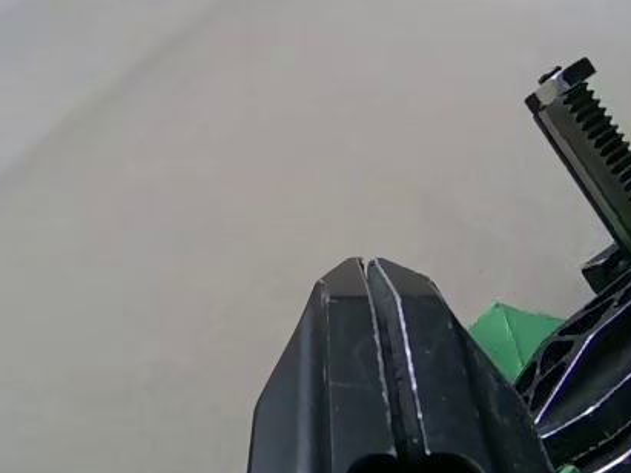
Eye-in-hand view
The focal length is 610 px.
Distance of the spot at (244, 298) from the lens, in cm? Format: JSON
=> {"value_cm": 15.7}
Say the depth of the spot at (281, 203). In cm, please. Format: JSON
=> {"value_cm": 19.2}
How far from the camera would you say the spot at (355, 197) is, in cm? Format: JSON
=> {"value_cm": 20.5}
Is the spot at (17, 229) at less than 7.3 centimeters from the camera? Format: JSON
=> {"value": false}
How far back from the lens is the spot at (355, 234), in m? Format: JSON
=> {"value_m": 0.191}
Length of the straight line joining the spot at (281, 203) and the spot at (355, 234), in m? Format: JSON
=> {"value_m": 0.025}
